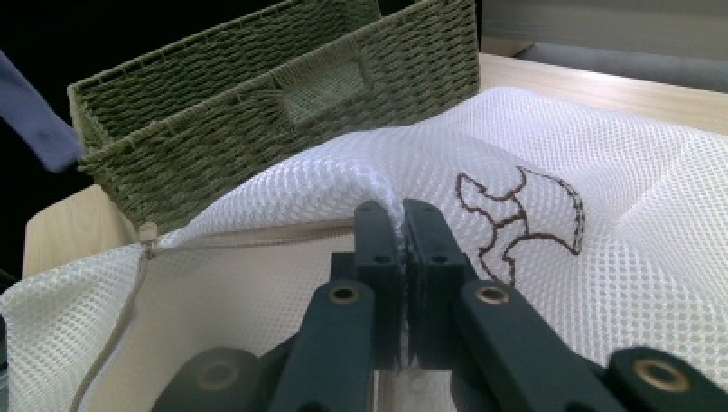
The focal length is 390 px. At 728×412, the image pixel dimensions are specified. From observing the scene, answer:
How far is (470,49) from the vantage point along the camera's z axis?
1.346ft

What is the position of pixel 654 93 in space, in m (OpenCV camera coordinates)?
(0.276, -0.107, 0.374)

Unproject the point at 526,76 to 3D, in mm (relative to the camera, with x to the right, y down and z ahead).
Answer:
(186, -147, 449)

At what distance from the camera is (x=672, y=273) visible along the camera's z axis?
0.225 meters

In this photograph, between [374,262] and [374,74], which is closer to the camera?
[374,262]

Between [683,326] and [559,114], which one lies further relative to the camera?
[559,114]

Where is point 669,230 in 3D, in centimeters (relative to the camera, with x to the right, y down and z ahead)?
(19.1, 1.5, 24.6)

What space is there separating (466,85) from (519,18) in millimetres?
1253

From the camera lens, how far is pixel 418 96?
0.400 meters

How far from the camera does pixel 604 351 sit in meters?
0.190

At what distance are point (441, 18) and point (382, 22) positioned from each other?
0.069 meters

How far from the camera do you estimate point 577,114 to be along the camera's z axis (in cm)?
35.5

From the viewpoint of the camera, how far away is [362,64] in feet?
1.157

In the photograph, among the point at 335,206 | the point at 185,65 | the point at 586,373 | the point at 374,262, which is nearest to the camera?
the point at 586,373

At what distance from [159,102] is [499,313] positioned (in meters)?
0.534

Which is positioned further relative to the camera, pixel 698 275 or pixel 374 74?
pixel 374 74

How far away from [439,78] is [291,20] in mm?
264

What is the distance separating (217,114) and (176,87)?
249 mm

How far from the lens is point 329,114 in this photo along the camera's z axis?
35.4cm

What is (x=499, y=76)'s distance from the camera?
461mm

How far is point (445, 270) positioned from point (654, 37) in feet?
4.888

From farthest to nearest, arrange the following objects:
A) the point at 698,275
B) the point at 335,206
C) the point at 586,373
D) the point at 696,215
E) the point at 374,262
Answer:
the point at 696,215 > the point at 698,275 > the point at 335,206 > the point at 374,262 > the point at 586,373

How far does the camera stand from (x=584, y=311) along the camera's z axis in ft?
0.661
